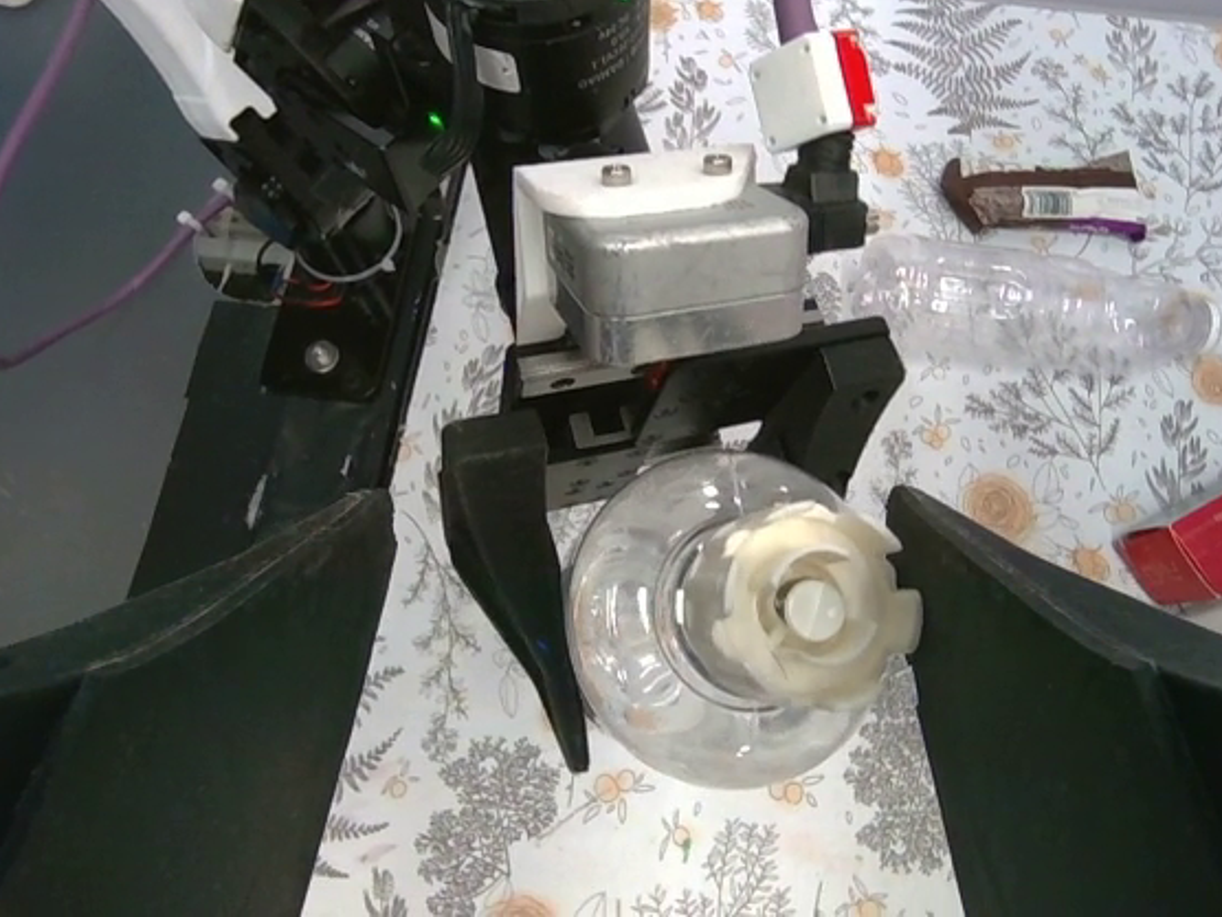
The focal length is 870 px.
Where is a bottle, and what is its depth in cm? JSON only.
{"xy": [739, 614], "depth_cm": 13.0}
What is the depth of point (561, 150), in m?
0.232
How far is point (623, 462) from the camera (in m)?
0.251
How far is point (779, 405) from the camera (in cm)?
23.8
